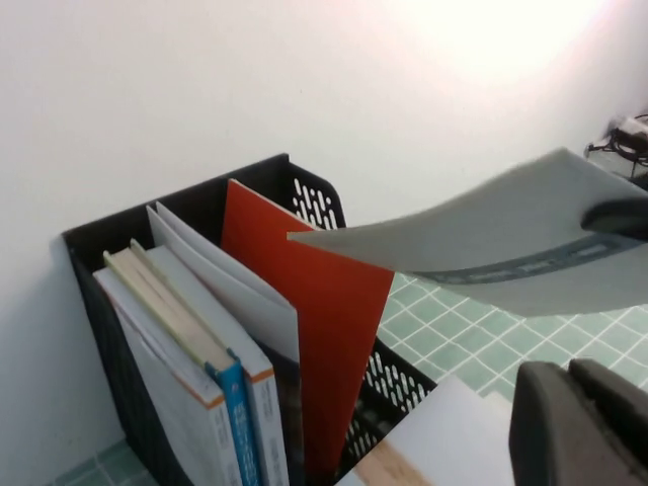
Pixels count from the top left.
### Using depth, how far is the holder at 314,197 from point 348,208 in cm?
about 14.4 centimeters

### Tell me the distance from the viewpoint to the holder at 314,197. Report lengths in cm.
about 66.3 centimeters

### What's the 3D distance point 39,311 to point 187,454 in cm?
about 19.1 centimeters

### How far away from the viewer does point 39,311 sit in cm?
about 56.1 centimeters

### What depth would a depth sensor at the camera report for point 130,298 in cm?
about 49.4 centimeters

